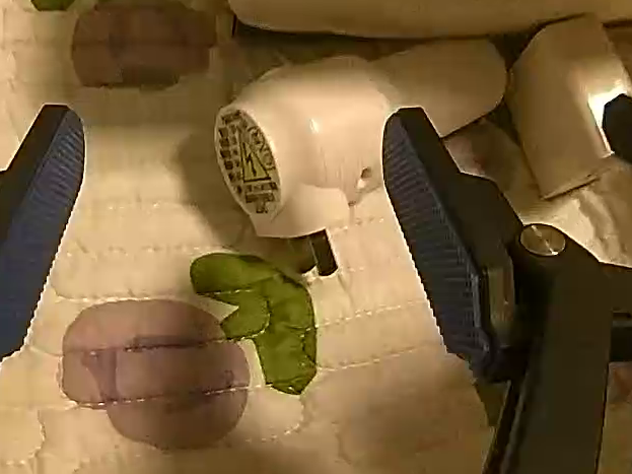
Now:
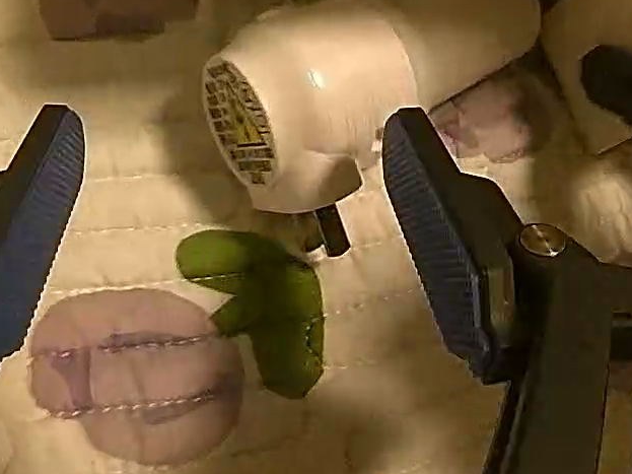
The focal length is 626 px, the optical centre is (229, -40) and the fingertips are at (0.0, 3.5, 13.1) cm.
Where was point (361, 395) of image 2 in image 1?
[351, 396]
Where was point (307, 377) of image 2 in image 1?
[303, 377]
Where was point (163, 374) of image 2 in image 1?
[178, 371]
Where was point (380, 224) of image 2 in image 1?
[363, 252]
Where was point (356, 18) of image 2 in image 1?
[347, 76]
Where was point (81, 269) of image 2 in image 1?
[107, 281]
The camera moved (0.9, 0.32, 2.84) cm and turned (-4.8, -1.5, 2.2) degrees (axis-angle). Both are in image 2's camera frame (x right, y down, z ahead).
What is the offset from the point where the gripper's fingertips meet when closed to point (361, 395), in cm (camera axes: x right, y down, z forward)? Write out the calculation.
Match in image 1: (351, 396)
Lens distortion: too large to triangulate
Depth ≈ 12.1 cm
Right of the camera ≈ 3.2 cm
Down from the camera ≈ 10.4 cm
From the fingertips = (right, down, depth) − fingertips = (3.2, 10.4, 12.1) − (0.0, 3.5, 13.1) = (3.2, 6.9, -1.0) cm
Between the fingers? no
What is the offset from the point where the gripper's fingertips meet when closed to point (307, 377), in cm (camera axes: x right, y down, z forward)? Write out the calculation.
Match in image 1: (303, 377)
Lens distortion: too large to triangulate
Depth ≈ 12.3 cm
Right of the camera ≈ 1.8 cm
Down from the camera ≈ 9.8 cm
From the fingertips = (right, down, depth) − fingertips = (1.8, 9.8, 12.3) − (0.0, 3.5, 13.1) = (1.8, 6.3, -0.8) cm
Between the fingers? no
